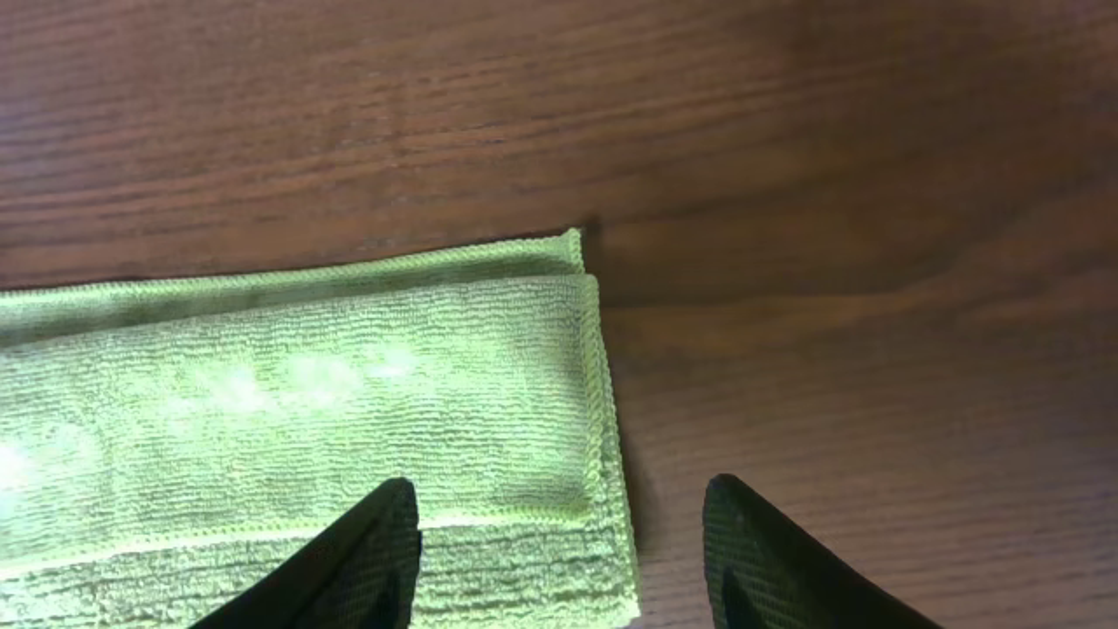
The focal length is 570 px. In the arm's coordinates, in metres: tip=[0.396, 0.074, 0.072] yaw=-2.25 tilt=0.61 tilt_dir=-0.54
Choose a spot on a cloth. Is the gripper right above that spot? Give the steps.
Cloth: pixel (219, 400)
Spot straight below the gripper: (575, 480)
Error right in the image ≈ -0.104 m
Error up in the image ≈ 0.020 m
Image right, in the arm's axes = (cos(yaw), sin(yaw)) = (cos(-2.25), sin(-2.25)) = (-0.628, -0.778)
Image up, in the arm's axes = (-sin(yaw), cos(yaw)) = (0.778, -0.628)
Move = error right × image right + error up × image up = -0.104 × (-0.628, -0.778) + 0.020 × (0.778, -0.628) = (0.081, 0.068) m
New position = tip + move = (0.396, 0.074) + (0.081, 0.068) = (0.477, 0.142) m
Length of the move = √(0.081² + 0.068²) = 0.106 m
Lined up (within 0.02 m)? 0.106 ≥ 0.02, so no
